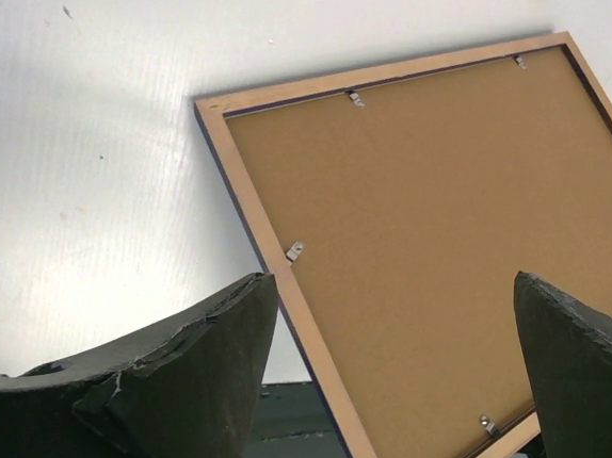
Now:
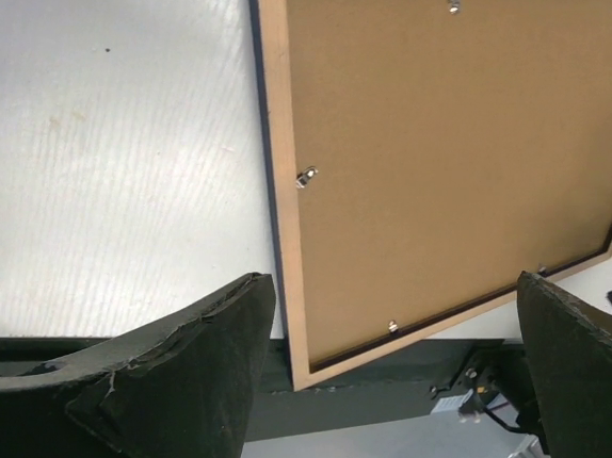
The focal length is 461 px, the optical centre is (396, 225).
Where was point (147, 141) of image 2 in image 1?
[132, 221]
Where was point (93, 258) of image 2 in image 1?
[95, 321]
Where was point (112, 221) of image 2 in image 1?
[109, 288]
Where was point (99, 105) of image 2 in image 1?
[95, 199]
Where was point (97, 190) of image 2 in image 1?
[96, 264]
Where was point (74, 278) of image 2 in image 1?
[81, 340]
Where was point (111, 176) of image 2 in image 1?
[106, 251]
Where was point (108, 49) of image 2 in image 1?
[102, 157]
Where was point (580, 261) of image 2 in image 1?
hidden
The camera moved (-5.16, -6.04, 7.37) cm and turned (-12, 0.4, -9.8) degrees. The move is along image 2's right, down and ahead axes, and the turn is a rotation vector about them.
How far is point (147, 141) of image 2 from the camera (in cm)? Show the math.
Same point in image 1: (132, 221)
Lens distortion: small
Corrected for the turn = (132, 221) rotated by (12, -0.4, 9.8) degrees = (132, 75)
Parallax in y = 75 - 141 = -66 px
Pixels from centre = 75 - 225 = -150 px
Depth = (focal length * move down - pixels from centre * move ahead) / parallax = (461 * (-6.04) - (-150) * 7.37) / (-66) = (-2784.44 - (-1105.5)) / (-66) = -1678.94 / (-66) = 25.4 cm
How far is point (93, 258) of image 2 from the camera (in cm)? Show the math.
Same point in image 1: (95, 321)
Lens distortion: small
Corrected for the turn = (95, 321) rotated by (12, -0.4, 9.8) degrees = (90, 171)
Parallax in y = 171 - 258 = -87 px
Pixels from centre = 171 - 225 = -54 px
Depth = (focal length * move down - pixels from centre * move ahead) / parallax = (461 * (-6.04) - (-54) * 7.37) / (-87) = (-2784.44 - (-397.98)) / (-87) = -2386.46 / (-87) = 27.4 cm
